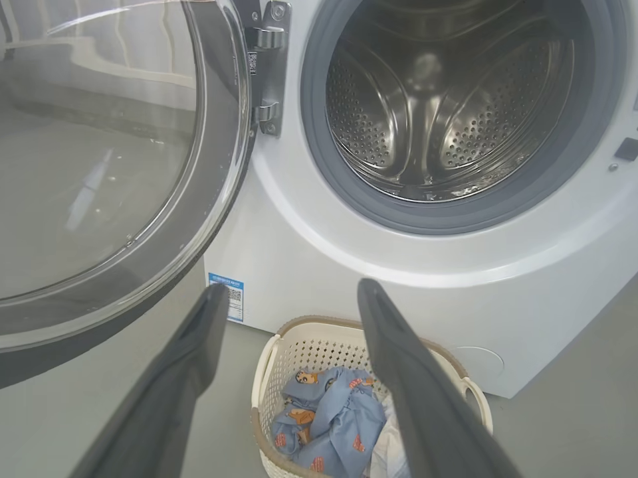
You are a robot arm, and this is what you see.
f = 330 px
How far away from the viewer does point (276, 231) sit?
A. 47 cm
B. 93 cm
A.
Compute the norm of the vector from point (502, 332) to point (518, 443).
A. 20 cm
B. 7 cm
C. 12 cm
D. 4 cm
A.
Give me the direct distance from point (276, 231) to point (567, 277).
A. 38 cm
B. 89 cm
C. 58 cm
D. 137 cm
A.
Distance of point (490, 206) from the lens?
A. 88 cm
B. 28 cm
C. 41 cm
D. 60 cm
C.
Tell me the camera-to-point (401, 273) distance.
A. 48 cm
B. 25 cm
A.
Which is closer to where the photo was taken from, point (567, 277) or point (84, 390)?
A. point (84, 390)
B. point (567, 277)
B.
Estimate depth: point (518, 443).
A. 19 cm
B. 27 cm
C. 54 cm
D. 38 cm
C.
